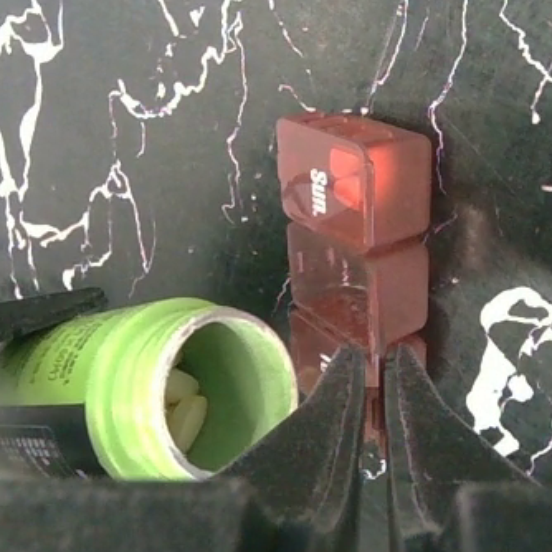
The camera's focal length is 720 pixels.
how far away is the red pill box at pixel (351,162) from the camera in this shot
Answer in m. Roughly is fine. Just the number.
0.17
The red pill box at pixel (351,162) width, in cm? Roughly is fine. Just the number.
4
